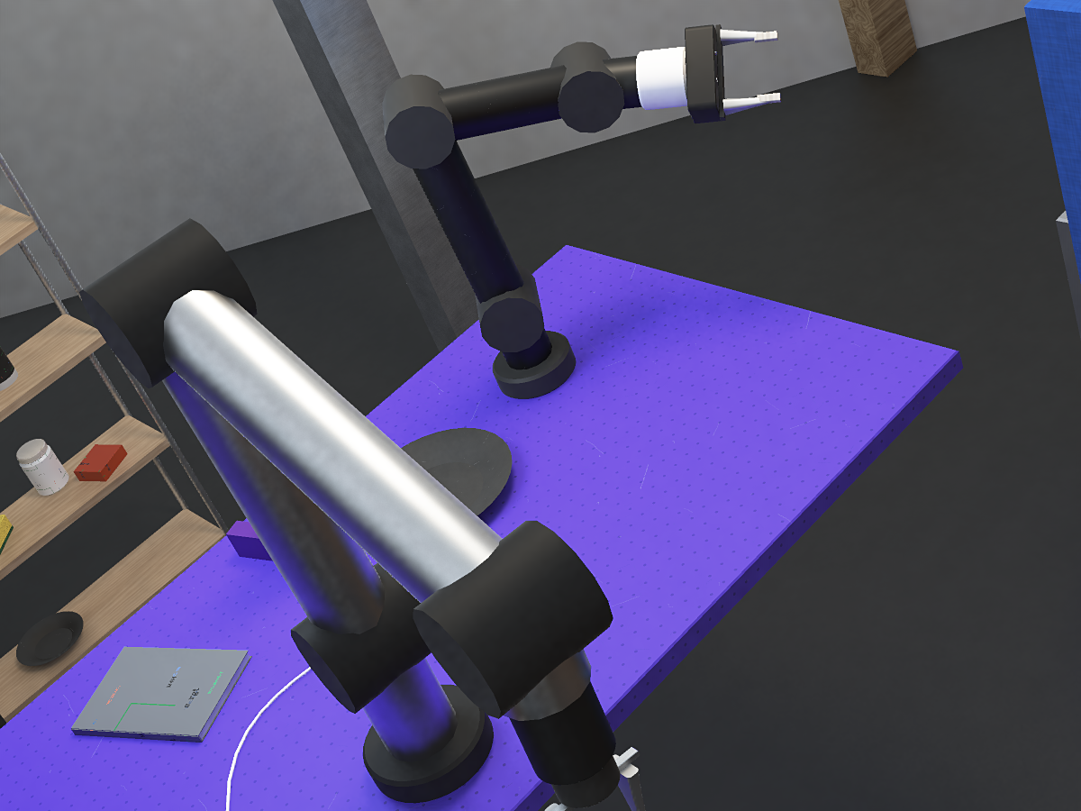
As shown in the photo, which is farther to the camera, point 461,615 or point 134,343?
point 134,343

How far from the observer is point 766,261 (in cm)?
397.7

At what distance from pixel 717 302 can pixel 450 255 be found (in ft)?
4.394

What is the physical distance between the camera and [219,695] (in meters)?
2.098

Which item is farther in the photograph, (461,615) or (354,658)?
(354,658)

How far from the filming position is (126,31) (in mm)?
4527

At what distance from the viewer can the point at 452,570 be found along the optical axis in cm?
137.9

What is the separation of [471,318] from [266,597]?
1.572 m

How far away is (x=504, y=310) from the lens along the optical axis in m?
2.289

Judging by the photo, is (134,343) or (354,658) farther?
(354,658)

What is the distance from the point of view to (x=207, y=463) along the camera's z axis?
412.2cm

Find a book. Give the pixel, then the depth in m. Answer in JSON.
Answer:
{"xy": [162, 694], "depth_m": 2.135}

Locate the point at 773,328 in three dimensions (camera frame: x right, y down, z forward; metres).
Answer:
(0.300, -0.099, 2.303)

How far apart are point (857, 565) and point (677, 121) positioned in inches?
70.86

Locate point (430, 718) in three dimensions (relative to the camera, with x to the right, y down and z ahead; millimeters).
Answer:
(-114, 324, 1846)

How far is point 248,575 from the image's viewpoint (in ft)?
7.480

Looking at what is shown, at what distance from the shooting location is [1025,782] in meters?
2.669

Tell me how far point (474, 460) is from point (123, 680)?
0.513 metres
